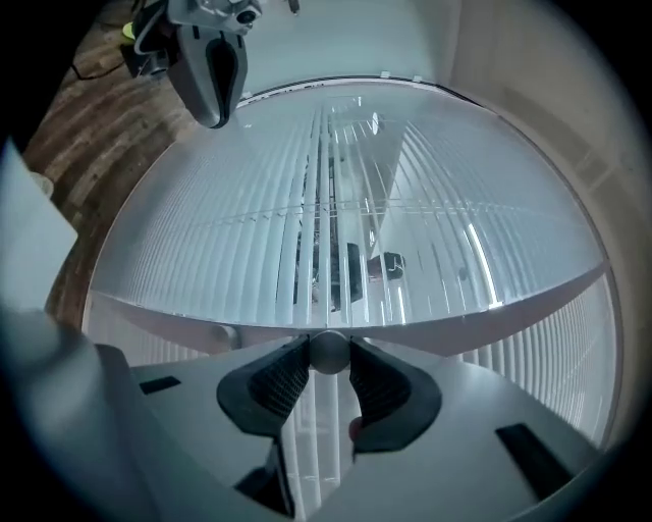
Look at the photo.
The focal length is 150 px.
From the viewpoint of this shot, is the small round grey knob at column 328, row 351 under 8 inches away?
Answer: yes
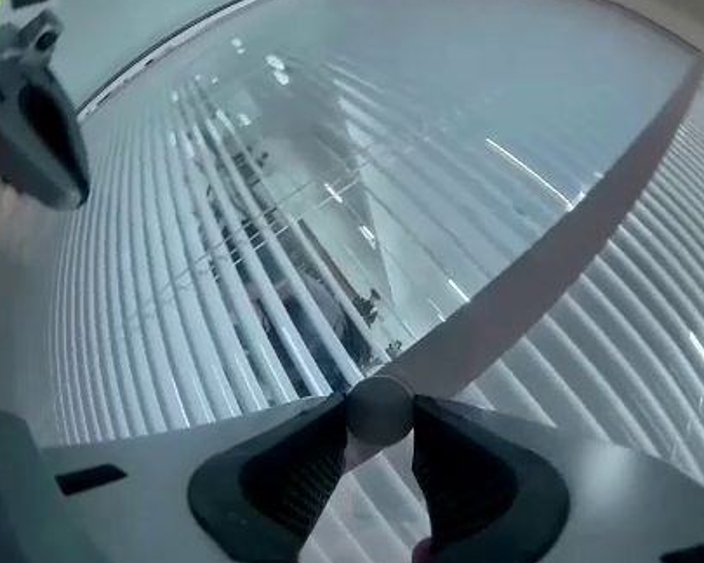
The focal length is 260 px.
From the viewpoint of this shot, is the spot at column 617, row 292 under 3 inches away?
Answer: no
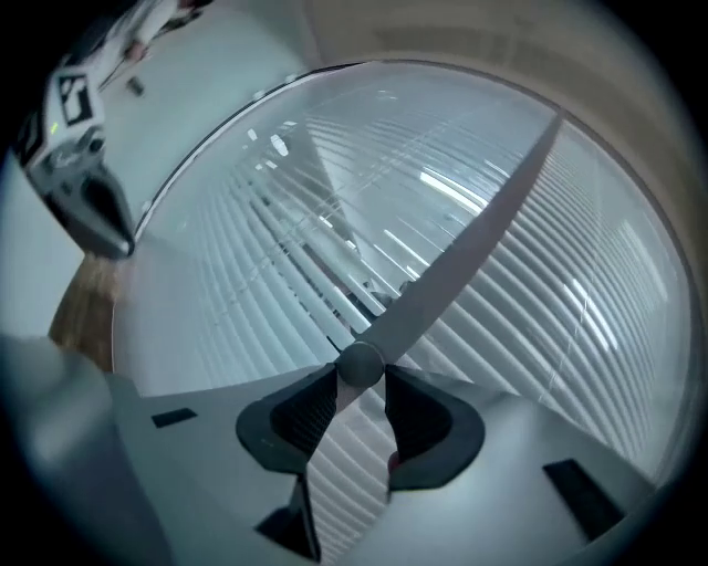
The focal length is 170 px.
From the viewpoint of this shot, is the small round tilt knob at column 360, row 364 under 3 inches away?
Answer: no
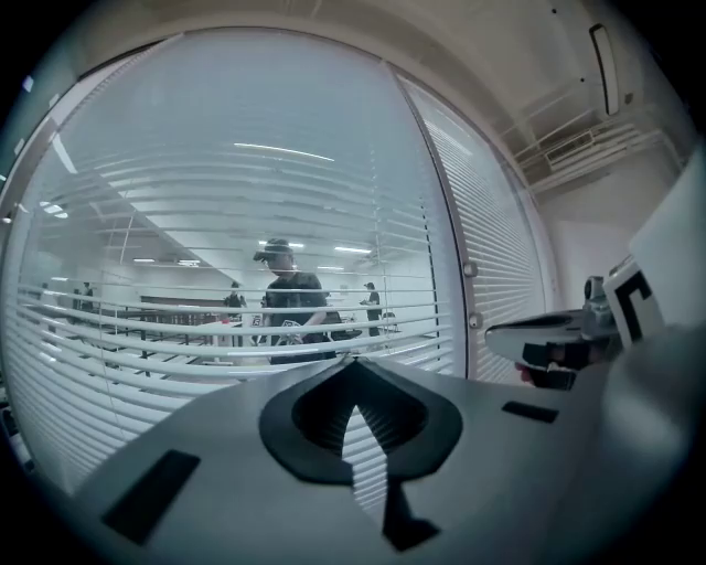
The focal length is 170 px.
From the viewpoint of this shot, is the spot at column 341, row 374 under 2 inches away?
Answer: no
